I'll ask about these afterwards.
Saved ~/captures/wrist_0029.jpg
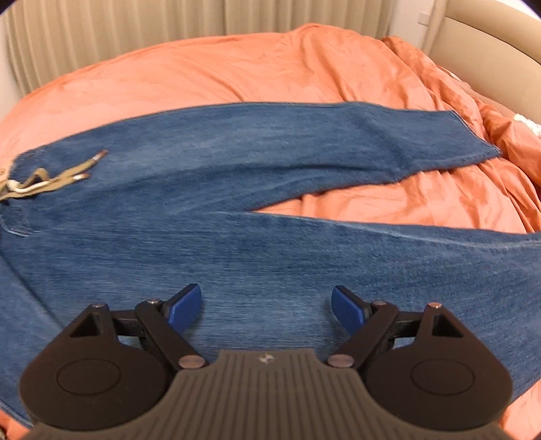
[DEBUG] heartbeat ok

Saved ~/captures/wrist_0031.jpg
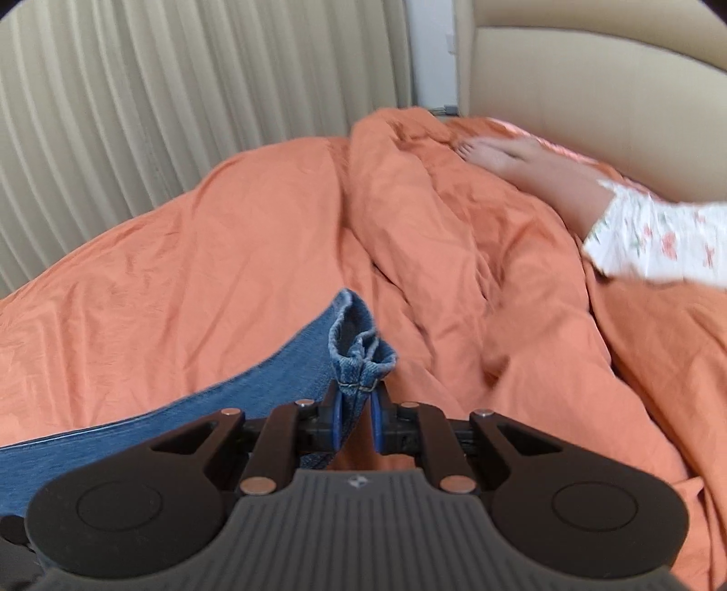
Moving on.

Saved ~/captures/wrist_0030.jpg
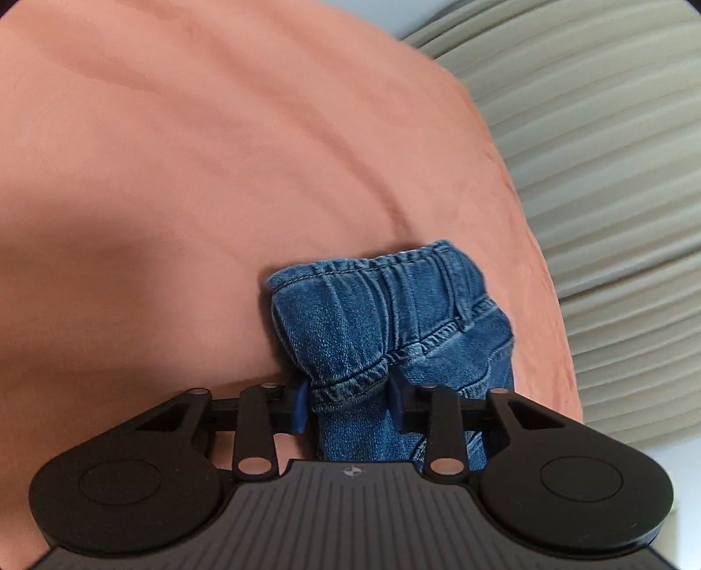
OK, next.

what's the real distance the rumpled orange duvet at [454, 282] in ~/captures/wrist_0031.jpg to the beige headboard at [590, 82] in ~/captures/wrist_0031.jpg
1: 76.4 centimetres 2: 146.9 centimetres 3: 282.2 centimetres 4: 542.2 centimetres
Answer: 1
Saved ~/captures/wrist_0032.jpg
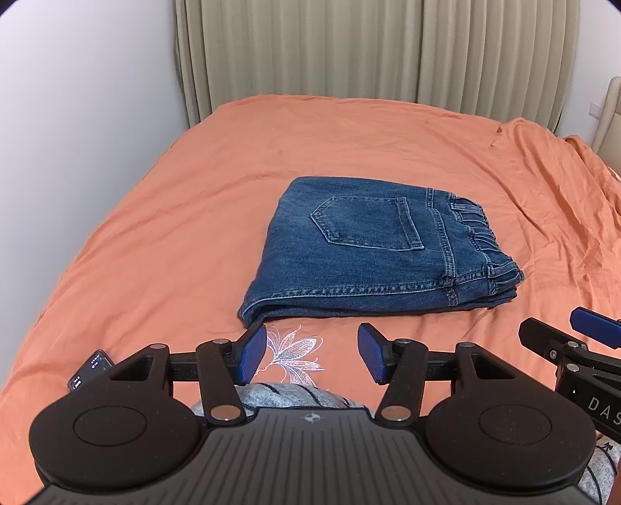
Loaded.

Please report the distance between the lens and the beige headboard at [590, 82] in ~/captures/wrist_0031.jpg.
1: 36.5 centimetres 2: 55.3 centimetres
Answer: 2
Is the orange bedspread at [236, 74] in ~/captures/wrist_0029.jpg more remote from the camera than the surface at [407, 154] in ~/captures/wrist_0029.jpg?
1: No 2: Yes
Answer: 2
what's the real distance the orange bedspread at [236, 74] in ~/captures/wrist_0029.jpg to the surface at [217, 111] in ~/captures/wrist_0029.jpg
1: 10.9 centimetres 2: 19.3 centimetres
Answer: 2
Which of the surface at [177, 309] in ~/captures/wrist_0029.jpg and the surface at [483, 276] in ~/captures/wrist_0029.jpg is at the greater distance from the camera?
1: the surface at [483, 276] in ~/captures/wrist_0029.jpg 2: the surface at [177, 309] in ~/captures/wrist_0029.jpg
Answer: 1
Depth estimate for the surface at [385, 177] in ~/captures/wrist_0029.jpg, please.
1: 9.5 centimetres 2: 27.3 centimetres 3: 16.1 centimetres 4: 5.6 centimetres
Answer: 2
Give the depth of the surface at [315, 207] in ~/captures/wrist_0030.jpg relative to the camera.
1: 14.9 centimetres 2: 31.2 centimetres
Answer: 1
